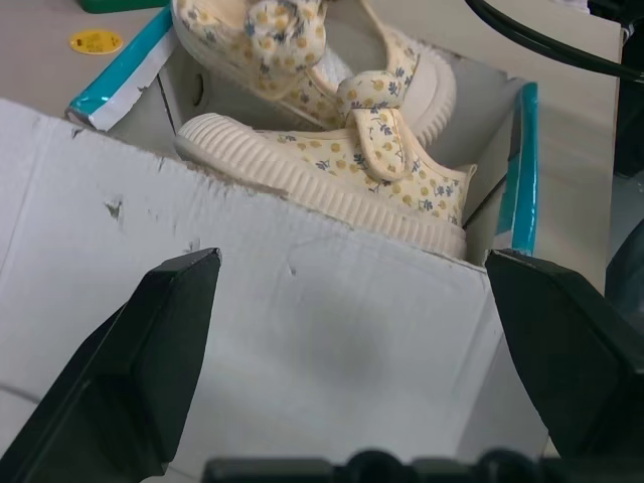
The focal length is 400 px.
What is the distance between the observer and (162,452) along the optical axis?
6.9 centimetres

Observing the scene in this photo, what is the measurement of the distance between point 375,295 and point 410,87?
5.20 inches

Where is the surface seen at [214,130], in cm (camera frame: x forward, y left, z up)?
(18.2, 4.9, 5.2)

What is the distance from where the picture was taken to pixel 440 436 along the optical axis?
13.4 cm

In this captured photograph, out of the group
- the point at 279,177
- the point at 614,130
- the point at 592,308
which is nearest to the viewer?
the point at 592,308

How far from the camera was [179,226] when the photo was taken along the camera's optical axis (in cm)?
14.2

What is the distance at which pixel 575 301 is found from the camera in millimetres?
70

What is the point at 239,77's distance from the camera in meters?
0.213

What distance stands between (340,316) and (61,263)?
105 millimetres

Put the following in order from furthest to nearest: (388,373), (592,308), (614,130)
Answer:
(614,130) → (388,373) → (592,308)

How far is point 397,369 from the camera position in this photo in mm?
134

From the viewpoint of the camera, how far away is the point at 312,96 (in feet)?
0.713

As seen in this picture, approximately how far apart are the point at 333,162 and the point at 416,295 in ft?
0.281

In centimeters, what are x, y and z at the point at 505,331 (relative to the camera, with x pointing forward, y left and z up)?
(9.2, -4.3, -2.1)

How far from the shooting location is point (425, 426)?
13.5 centimetres

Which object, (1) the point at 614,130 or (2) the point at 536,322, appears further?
(1) the point at 614,130

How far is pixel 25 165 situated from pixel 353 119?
0.463ft

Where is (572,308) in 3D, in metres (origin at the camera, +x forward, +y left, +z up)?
(0.070, -0.045, -0.012)

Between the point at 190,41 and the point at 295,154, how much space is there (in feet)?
0.276

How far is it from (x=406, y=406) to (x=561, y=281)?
0.079 metres

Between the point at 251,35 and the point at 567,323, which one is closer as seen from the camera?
the point at 567,323

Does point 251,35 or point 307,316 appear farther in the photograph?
point 251,35

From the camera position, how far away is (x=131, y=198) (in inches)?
5.60
